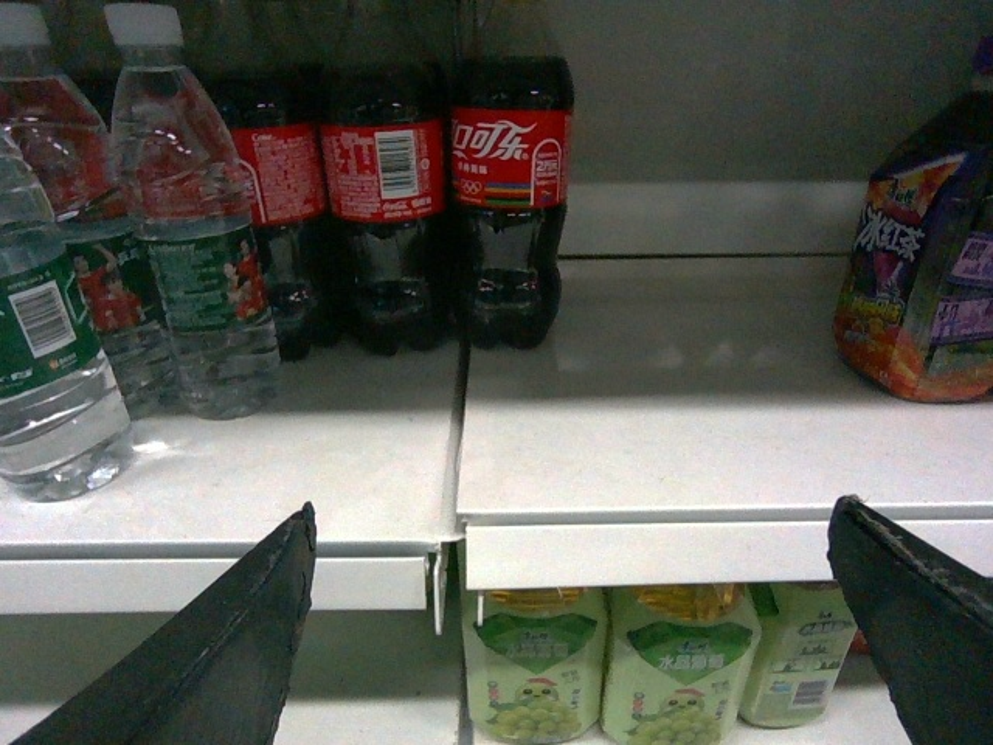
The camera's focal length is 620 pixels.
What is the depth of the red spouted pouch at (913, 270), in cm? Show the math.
True span ≈ 13.6 cm
Opposite edges: (913, 163), (913, 399)
Span in pixels = 399 - 163 = 236 px
Distance from the camera = focal length * true span / span in pixels = 620 * 13.6 / 236 = 35.7 cm
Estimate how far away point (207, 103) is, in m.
0.32
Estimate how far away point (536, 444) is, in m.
0.34
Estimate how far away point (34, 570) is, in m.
0.29
